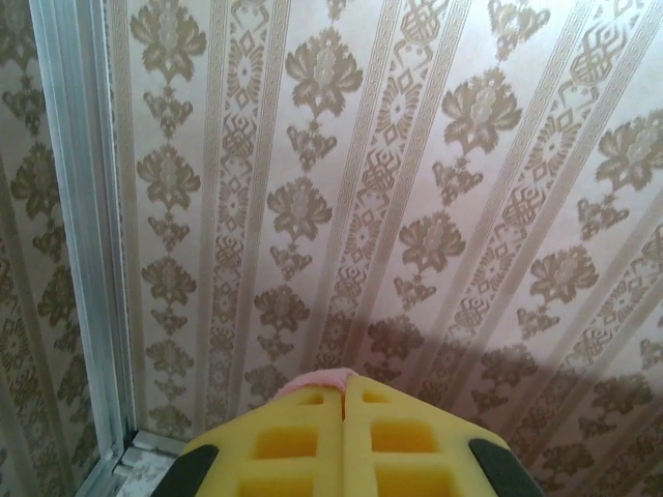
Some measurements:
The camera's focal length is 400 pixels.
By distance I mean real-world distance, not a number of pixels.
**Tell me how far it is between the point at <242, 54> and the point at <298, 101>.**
Looks like 6.3 centimeters.

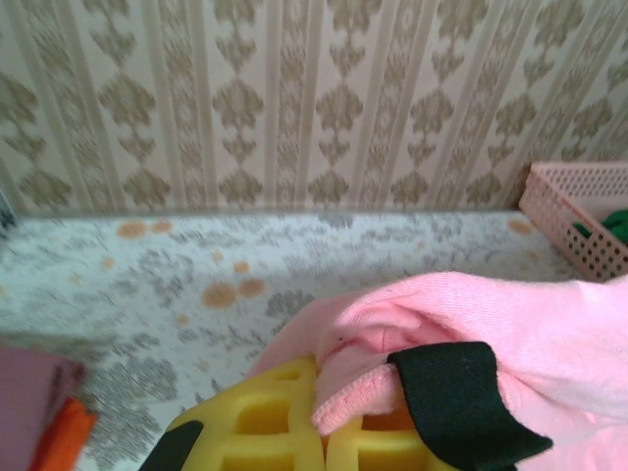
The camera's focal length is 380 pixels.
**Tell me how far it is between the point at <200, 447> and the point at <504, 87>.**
Looks like 63.3 centimeters.

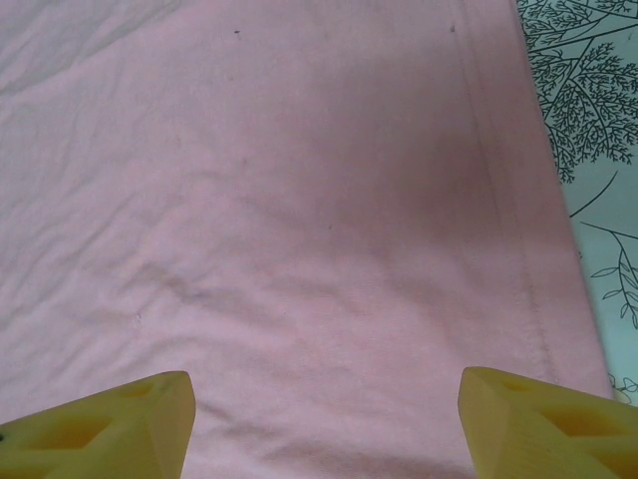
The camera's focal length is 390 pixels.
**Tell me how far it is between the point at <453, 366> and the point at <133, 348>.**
Looks like 17.7 centimeters.

